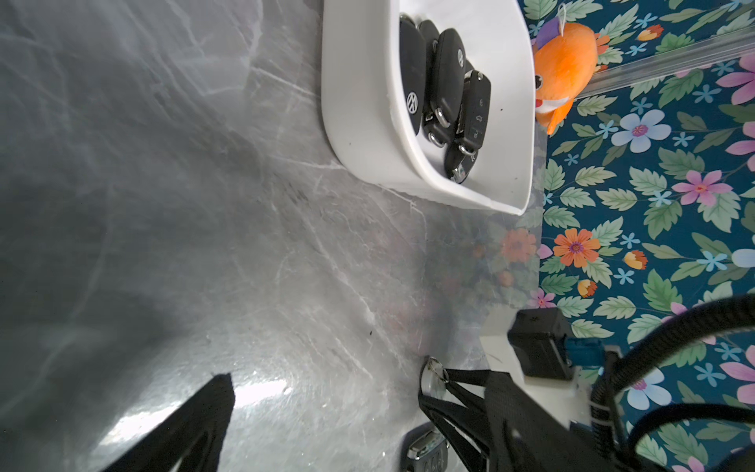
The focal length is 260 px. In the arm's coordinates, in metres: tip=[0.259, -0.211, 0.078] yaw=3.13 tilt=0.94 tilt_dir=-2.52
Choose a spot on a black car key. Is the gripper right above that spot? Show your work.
Black car key: pixel (413, 58)
Going straight down, the gripper lands at: (273, 342)
Gap right in the picture ≈ 0.076 m
Gap up in the picture ≈ 0.163 m
Picture right, in the arm's axes = (cos(yaw), sin(yaw)) = (cos(3.13), sin(3.13)) = (-1.000, 0.012)
Picture up, in the arm's axes = (-sin(yaw), cos(yaw)) = (-0.012, -1.000)
Move = gap right · picture right + gap up · picture up = 0.076 · (-1.000, 0.012) + 0.163 · (-0.012, -1.000) = (-0.078, -0.162) m
New position = tip + move = (0.259, -0.211) + (-0.078, -0.162) = (0.181, -0.373) m
Distance to move = √((-0.078)² + (-0.162)²) = 0.180 m
Lined up (within 0.02 m)? 0.180 ≥ 0.02, so no
